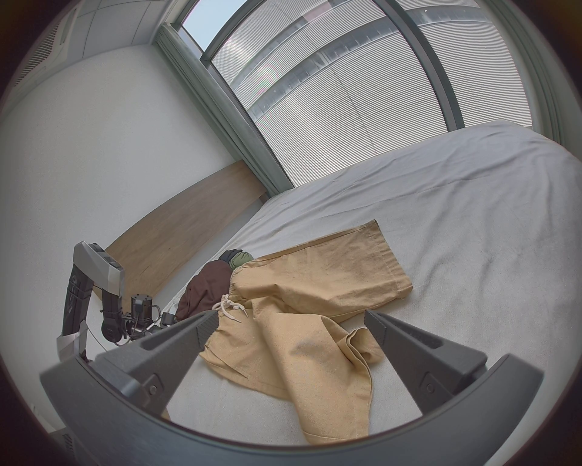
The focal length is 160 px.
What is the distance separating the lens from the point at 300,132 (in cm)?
113.5

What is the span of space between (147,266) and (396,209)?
46.86 inches

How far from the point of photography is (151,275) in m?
0.709

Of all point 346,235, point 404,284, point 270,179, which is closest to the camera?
point 404,284

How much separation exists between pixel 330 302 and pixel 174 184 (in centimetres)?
123.2

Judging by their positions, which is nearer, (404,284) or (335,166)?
(404,284)

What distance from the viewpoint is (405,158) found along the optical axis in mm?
609

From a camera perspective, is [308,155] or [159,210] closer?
[159,210]

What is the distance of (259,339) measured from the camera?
0.917 feet

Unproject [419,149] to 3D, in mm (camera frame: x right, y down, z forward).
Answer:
(666, -434, 609)

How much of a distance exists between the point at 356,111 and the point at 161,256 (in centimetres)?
157.7

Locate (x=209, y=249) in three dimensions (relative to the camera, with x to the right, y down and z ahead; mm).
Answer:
(-565, 112, 1019)

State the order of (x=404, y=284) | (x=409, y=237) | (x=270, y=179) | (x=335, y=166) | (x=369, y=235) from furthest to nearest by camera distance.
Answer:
1. (x=270, y=179)
2. (x=335, y=166)
3. (x=369, y=235)
4. (x=409, y=237)
5. (x=404, y=284)

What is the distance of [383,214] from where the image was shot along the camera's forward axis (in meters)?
0.388

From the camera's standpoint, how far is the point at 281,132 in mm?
1200

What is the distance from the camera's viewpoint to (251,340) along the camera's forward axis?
0.286m

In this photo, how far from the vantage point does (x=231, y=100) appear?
105.4cm

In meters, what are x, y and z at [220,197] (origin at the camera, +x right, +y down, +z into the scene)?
(-0.555, -0.280, 1.166)

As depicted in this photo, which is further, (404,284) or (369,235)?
(369,235)

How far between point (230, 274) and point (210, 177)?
92.3 cm

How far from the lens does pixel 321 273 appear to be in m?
0.351

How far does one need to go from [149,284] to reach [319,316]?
991 millimetres

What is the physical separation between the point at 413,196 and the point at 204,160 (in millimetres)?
1430
